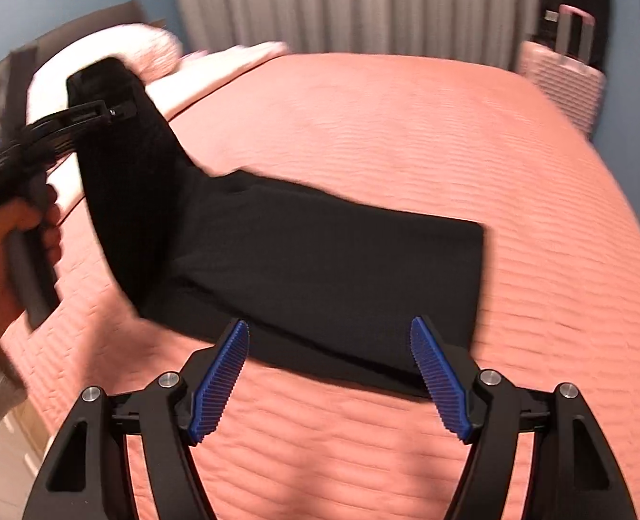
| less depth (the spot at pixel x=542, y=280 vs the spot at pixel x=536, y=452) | The spot at pixel x=536, y=452 |
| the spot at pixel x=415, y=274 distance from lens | 9.8 inches |
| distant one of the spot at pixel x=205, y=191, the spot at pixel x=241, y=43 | The spot at pixel x=241, y=43 |
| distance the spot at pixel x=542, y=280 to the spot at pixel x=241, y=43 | 81.9 inches |
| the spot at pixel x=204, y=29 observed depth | 58.7 inches |
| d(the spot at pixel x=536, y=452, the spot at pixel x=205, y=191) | 15.9 inches |
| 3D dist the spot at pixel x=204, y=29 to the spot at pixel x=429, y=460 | 94.8 inches |
